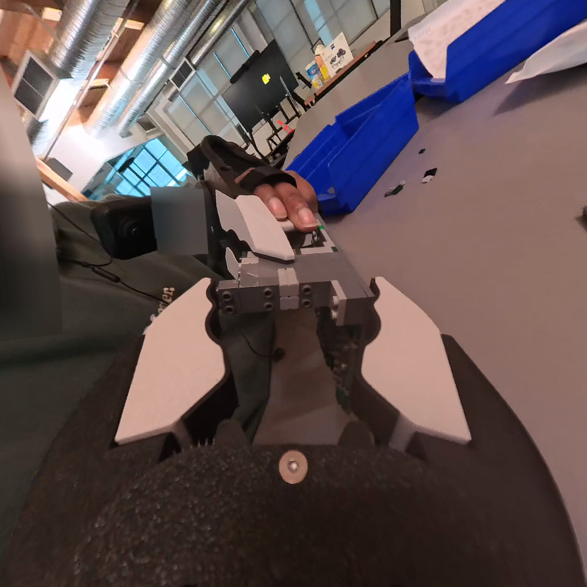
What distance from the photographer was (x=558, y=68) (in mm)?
324

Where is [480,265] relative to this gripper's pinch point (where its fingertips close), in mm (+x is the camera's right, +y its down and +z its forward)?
(182, -19, 95)

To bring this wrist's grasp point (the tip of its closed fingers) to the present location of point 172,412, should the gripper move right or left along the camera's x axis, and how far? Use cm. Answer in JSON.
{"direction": "left", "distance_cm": 3.1}

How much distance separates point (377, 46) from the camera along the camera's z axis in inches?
92.46

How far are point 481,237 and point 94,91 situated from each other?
6.689 metres

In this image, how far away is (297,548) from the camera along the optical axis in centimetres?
4.0

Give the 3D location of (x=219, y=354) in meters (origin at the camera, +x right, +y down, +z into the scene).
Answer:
(-0.024, 0.020, 0.080)

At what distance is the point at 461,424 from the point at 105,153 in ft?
21.987

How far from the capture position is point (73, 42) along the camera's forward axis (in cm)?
264.7

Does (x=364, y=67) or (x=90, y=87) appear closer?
(x=364, y=67)

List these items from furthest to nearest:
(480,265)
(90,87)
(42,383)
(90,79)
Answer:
(90,87), (90,79), (480,265), (42,383)

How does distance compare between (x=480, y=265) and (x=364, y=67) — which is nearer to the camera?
(x=480, y=265)

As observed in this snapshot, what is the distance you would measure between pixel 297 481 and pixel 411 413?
0.033 meters

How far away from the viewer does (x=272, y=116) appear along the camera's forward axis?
15.846 ft

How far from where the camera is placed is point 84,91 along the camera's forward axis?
3733mm

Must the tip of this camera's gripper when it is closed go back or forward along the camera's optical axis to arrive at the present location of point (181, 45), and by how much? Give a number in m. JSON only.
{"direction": "forward", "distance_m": 4.288}

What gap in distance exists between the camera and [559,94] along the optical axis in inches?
12.96

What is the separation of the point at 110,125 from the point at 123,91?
2.780 ft

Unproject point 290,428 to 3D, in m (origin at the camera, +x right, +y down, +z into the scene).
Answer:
(-0.003, 0.137, 0.249)

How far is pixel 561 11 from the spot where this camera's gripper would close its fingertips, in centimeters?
68.0

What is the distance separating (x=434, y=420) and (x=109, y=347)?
273mm

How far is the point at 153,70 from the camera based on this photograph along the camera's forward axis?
4595 millimetres

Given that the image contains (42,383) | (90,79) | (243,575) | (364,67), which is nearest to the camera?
(243,575)

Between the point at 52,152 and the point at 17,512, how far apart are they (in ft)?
20.031

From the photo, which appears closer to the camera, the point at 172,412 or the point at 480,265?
the point at 172,412

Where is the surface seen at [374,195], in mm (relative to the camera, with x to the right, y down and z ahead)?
(151, -184, 462)

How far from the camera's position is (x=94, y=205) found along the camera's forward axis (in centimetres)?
30.8
